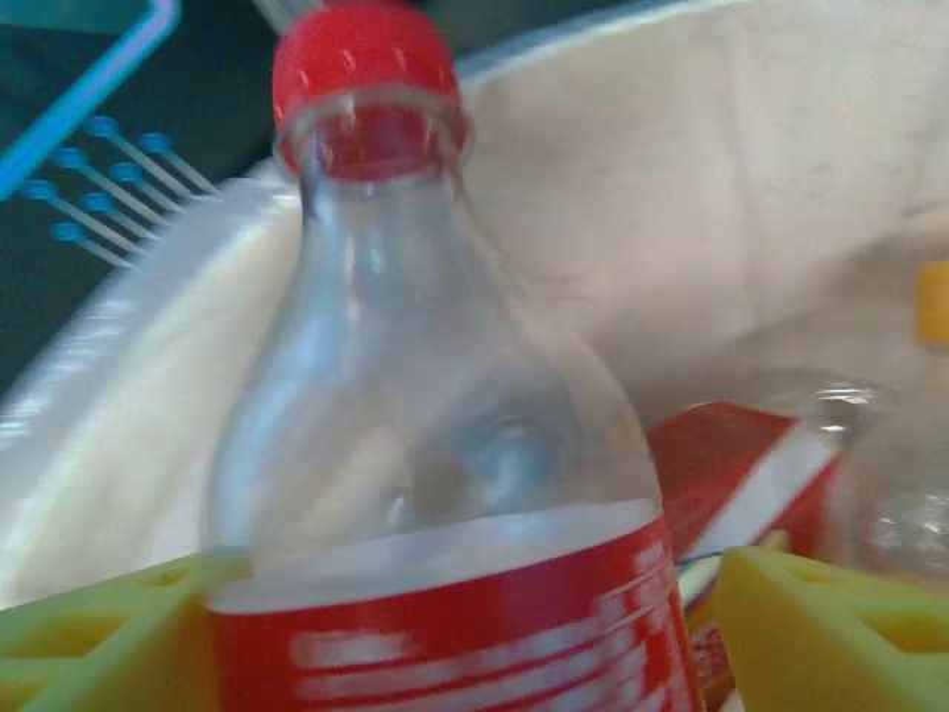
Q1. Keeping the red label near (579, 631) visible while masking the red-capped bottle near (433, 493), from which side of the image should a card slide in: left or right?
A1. left

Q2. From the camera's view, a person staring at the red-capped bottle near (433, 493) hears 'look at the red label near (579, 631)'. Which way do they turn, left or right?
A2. right

